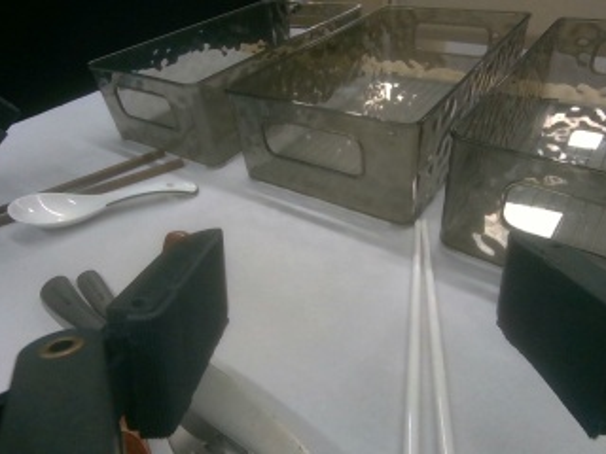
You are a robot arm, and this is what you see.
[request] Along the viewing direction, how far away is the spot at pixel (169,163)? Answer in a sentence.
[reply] Measured from the camera, the spot at pixel (169,163) is 38 cm away.
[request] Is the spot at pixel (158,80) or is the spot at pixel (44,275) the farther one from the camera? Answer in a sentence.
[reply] Looking at the spot at pixel (158,80) and the spot at pixel (44,275), the one further back is the spot at pixel (158,80).
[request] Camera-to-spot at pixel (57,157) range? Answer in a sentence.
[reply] In camera coordinates, the spot at pixel (57,157) has a depth of 42 cm.
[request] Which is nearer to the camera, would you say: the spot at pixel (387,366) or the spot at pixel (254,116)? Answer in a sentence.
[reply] For the spot at pixel (387,366) versus the spot at pixel (254,116), closer to the camera is the spot at pixel (387,366).
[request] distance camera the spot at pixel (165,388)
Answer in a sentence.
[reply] The camera is separated from the spot at pixel (165,388) by 7 cm.
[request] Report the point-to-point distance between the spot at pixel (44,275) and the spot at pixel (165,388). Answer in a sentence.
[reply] Taking depth into account, the spot at pixel (44,275) and the spot at pixel (165,388) are 26 cm apart.
